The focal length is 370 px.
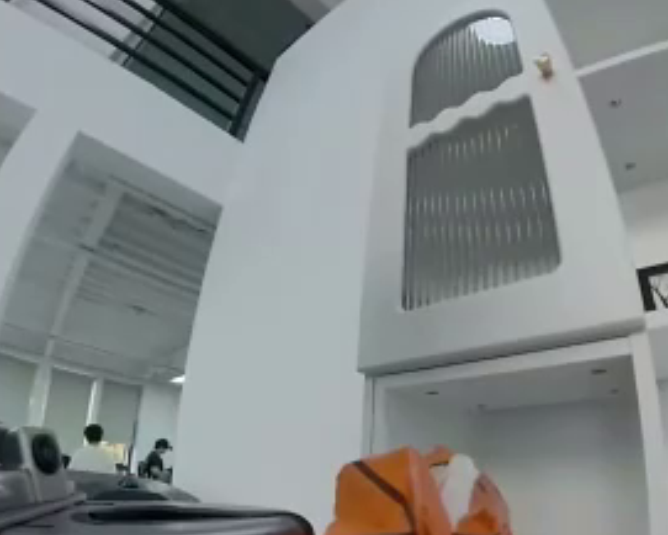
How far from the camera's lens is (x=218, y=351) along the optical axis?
132.0 cm

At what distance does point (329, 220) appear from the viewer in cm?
108.4

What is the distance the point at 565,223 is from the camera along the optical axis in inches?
11.25

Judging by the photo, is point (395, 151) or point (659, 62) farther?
point (395, 151)

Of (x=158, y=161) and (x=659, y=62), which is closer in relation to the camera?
(x=659, y=62)

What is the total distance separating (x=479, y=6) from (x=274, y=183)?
3.529 ft

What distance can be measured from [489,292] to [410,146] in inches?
10.36

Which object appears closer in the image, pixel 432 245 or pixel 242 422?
pixel 432 245

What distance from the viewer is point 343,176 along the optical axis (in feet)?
3.71

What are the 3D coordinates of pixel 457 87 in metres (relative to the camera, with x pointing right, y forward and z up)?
(0.159, 0.493, 0.258)

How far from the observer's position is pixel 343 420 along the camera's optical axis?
2.360 ft

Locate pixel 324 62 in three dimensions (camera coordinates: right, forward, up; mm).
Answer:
(-83, 1817, 1003)

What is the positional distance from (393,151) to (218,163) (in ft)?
5.50

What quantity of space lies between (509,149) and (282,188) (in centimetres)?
114.7

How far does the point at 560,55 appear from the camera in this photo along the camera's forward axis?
37.4cm

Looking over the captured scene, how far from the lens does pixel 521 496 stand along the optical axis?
389 mm

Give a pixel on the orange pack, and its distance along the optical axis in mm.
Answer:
[420,501], 103 mm

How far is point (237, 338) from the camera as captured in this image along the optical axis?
1.24 metres
